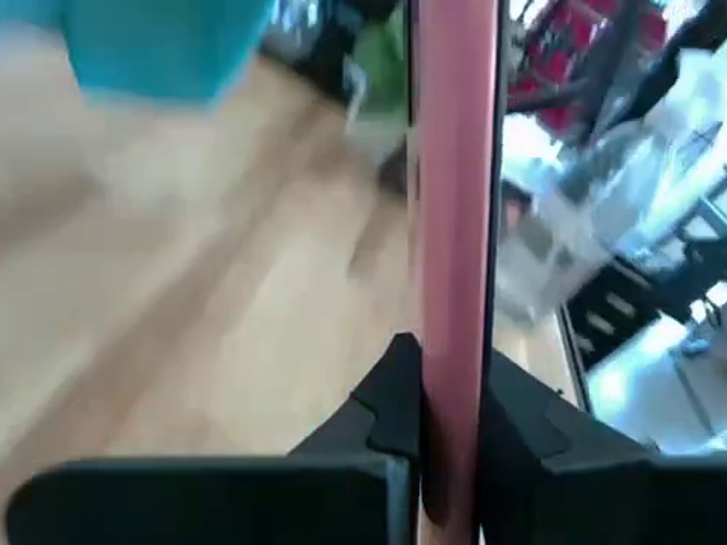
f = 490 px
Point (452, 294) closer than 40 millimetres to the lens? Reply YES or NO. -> NO
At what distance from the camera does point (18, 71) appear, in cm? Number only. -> 34.0
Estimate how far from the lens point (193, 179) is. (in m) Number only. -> 0.354
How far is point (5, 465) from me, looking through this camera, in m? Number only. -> 0.180
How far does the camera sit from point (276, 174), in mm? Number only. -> 416
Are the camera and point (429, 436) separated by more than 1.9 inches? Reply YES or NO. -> YES
